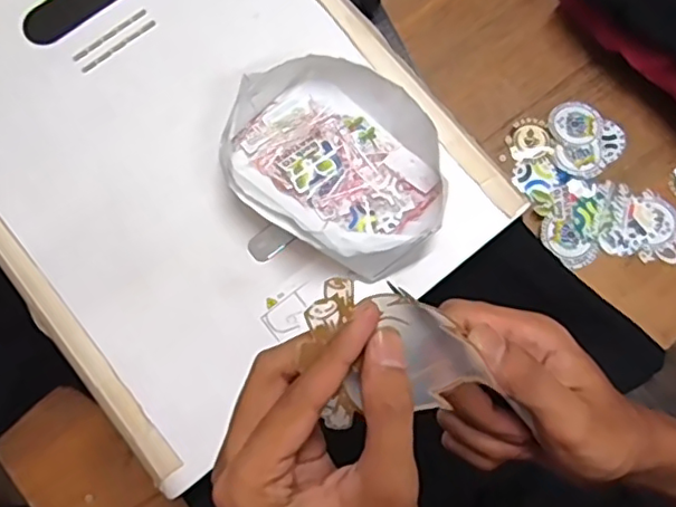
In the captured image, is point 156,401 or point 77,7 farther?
point 77,7

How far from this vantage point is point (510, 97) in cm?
77.6

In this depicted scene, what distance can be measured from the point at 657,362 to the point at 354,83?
17.44 inches

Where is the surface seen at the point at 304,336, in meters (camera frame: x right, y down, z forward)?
(-0.014, 0.035, 0.277)

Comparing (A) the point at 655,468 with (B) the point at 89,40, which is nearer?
(A) the point at 655,468

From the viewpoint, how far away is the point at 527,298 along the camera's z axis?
0.696 metres

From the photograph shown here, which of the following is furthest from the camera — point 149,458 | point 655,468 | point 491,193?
point 491,193

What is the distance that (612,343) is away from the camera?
2.270ft

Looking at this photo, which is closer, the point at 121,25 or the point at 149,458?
the point at 149,458

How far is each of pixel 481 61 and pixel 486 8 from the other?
7.2cm

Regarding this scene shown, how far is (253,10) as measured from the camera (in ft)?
2.025

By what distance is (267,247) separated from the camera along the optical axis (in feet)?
1.881

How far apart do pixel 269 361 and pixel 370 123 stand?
0.357m

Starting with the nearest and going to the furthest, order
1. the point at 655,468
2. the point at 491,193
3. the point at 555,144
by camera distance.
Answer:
the point at 655,468
the point at 491,193
the point at 555,144

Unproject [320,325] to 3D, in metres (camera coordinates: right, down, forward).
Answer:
(-0.008, 0.031, 0.276)

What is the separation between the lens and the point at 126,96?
60.5cm

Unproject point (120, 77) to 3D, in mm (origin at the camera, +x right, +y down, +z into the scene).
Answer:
(-204, -165, 610)

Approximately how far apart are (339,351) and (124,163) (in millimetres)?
397

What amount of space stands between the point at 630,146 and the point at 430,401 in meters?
0.598

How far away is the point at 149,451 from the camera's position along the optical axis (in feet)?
1.756

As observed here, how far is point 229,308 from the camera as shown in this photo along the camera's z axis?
0.559 m

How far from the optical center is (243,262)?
1.862 ft

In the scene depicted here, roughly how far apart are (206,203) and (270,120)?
9.5 cm
